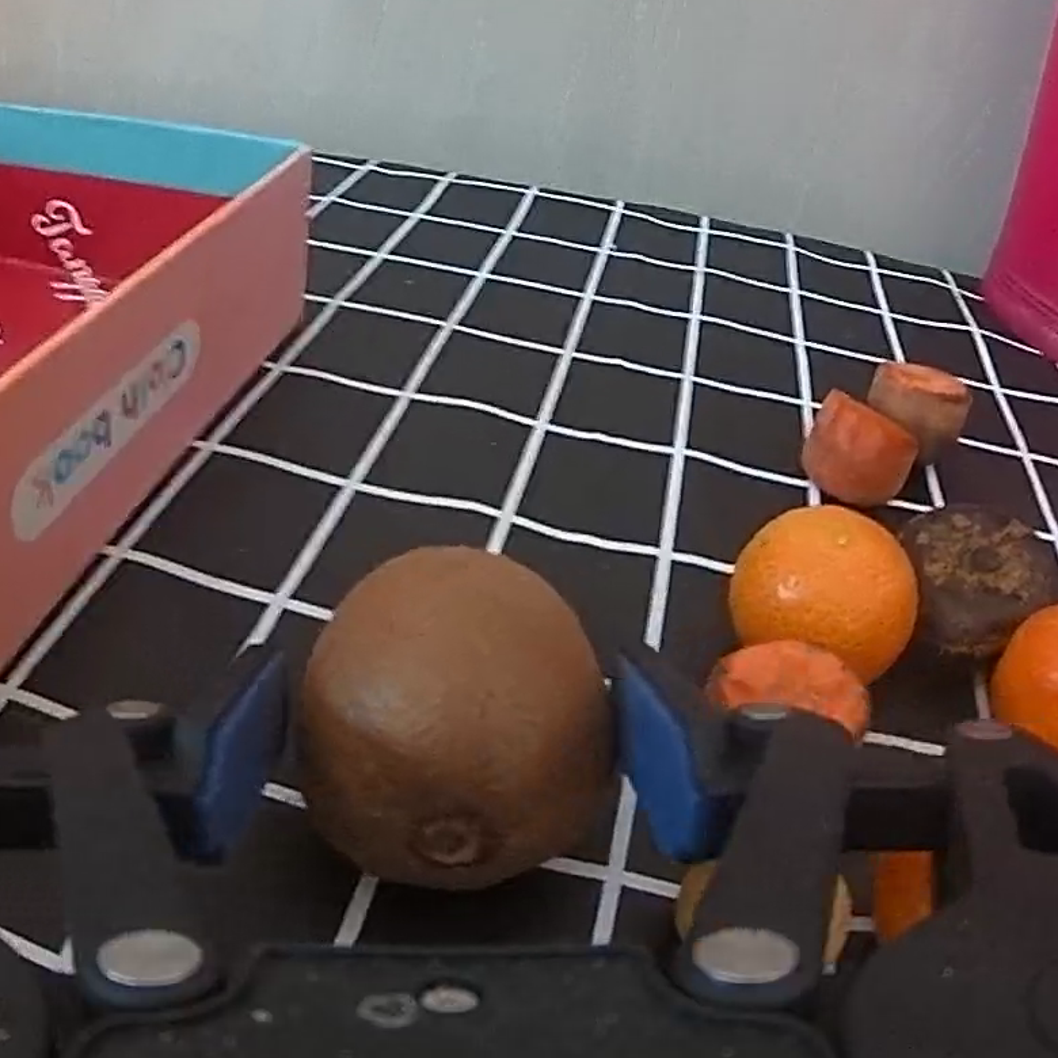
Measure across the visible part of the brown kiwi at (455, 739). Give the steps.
Physical size ≈ 4.7 cm
Endpoints: (455, 548), (455, 889)
Size in pixels = 889 - 548 = 341 px
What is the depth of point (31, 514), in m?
0.176
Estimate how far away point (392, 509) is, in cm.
23.7
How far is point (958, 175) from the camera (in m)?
0.432
